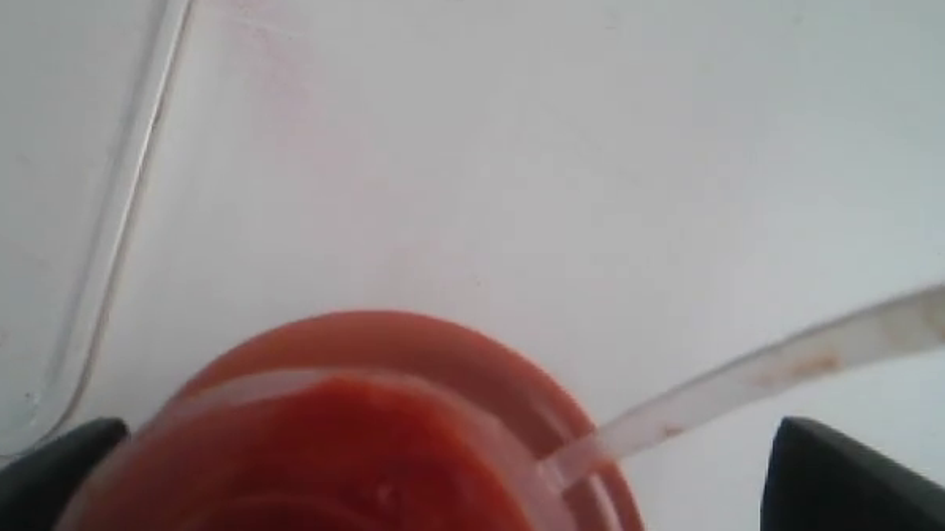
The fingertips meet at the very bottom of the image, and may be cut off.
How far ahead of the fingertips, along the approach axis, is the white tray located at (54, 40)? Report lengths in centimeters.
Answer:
about 18.7cm
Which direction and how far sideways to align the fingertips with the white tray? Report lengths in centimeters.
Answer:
left 13.2cm
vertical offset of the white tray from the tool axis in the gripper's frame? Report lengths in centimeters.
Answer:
up 6.2cm
